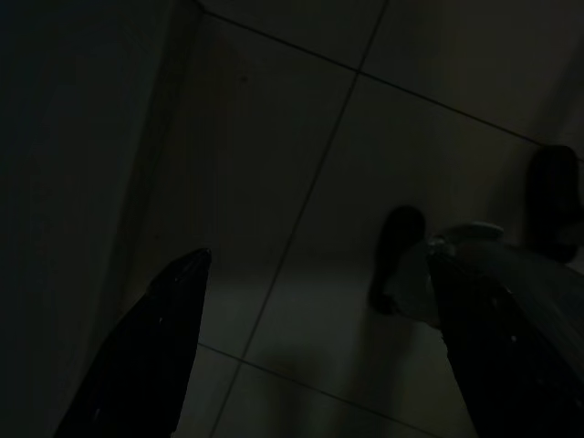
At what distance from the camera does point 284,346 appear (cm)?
Its depth is about 66.9 cm.
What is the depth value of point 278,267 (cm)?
It's about 64.5 cm away.
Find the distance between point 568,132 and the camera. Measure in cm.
I'd say 56.7 cm.
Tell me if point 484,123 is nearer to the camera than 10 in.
No
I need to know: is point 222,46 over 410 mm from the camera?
Yes
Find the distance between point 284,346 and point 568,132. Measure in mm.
Close to 586 mm.
